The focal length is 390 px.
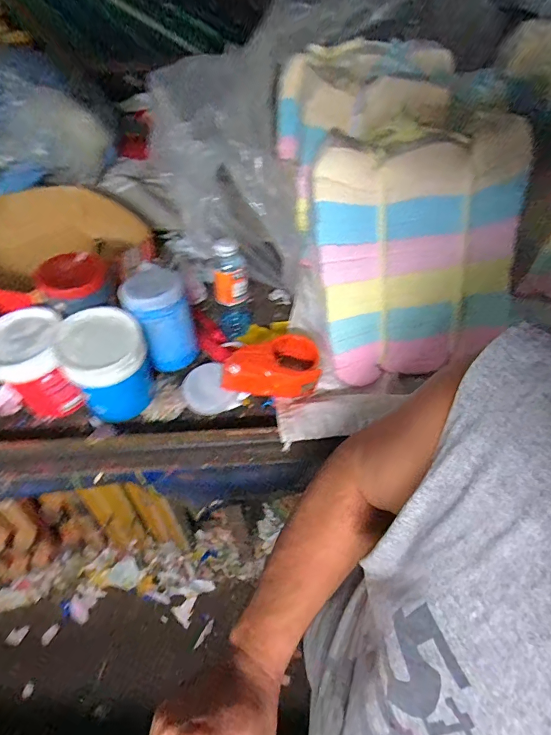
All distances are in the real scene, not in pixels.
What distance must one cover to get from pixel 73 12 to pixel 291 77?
1.405 metres

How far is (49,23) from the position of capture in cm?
153.4

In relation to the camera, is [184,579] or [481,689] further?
[184,579]

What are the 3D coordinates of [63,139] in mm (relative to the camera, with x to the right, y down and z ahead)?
(-493, -531, 911)

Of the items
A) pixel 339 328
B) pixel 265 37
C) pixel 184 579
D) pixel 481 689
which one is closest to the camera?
pixel 481 689

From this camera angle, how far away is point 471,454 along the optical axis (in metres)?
0.226

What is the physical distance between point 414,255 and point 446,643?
47.7 centimetres

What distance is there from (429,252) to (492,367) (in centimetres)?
39.1

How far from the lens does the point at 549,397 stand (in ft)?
0.658

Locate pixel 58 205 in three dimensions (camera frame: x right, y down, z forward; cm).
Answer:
(-46.1, -34.4, 83.2)

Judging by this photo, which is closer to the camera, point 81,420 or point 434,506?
point 434,506

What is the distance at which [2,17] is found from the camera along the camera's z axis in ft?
5.006

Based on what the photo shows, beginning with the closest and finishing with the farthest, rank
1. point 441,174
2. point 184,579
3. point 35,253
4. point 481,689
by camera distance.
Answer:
point 481,689 → point 441,174 → point 35,253 → point 184,579

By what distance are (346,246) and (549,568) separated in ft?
1.472

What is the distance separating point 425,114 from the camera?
605 millimetres

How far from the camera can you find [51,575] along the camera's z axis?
1.291 metres

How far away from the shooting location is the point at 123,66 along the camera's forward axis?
63.69 inches

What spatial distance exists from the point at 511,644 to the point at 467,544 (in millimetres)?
47

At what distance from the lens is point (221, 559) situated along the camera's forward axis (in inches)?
51.52

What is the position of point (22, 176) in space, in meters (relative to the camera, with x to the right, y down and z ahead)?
(-0.617, -0.466, 0.955)

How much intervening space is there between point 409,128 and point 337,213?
0.143 meters

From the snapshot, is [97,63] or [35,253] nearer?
[35,253]

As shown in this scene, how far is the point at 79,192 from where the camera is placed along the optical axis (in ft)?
2.692
